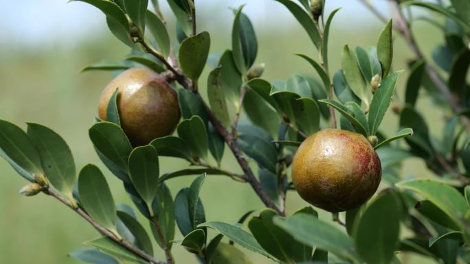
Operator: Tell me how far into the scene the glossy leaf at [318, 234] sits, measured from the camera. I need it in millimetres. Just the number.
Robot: 344
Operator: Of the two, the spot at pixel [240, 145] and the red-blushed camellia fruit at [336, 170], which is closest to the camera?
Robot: red-blushed camellia fruit at [336, 170]
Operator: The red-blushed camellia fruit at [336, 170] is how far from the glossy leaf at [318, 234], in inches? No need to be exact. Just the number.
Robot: 3
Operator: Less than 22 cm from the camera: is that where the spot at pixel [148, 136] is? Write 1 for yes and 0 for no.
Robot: 0
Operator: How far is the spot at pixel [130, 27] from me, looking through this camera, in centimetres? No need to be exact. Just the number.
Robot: 47
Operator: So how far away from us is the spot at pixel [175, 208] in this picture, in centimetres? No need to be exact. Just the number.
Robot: 50
